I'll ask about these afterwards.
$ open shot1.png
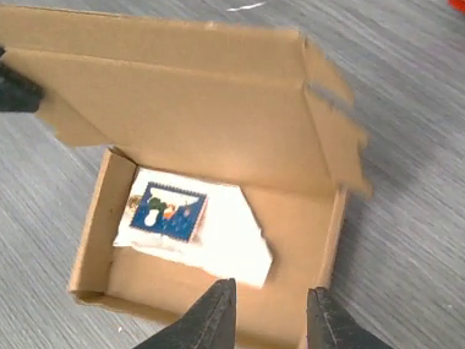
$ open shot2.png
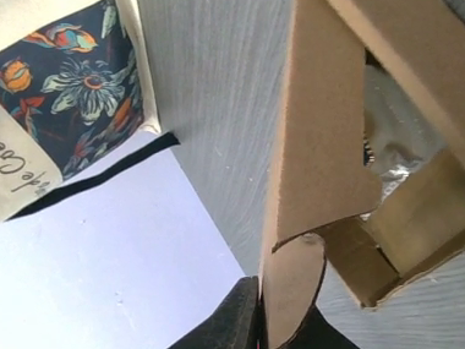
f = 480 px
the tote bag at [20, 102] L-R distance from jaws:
Left: 9 inches.
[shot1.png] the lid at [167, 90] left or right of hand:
Left.
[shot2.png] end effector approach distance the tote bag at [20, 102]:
10 inches.
